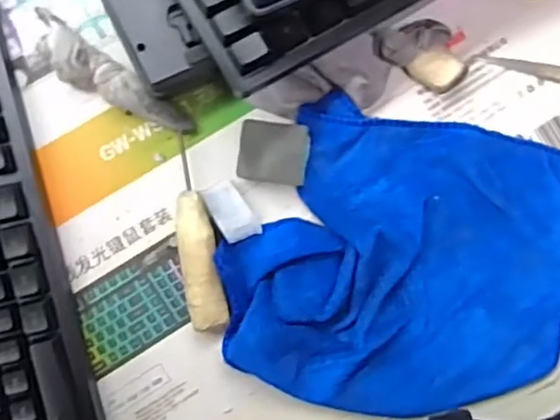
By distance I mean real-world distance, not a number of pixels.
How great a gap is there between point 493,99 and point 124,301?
0.294 m

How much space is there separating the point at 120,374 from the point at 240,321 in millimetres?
90

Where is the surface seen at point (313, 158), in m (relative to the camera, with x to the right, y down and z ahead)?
(0.024, -0.035, 0.430)

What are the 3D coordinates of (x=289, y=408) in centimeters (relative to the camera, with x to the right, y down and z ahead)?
(0.8, 14.0, 44.6)

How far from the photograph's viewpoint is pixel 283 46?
37.1 centimetres

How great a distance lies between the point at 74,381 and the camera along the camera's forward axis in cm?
41.5

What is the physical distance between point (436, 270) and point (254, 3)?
218mm

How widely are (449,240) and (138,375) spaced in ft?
0.757

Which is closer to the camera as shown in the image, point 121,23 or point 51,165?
point 121,23

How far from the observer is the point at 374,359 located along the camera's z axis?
1.399 feet

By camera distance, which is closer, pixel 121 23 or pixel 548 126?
pixel 121 23

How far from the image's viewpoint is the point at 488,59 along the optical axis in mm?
440

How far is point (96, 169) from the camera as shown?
1.444 feet

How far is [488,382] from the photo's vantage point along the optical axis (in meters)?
0.429

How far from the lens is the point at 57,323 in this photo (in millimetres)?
414

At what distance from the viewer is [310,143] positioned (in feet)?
1.401

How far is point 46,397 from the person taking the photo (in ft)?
1.335

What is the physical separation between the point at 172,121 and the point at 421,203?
0.175m

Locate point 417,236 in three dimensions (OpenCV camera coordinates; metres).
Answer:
(0.095, 0.018, 0.421)

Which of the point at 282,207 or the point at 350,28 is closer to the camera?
the point at 350,28
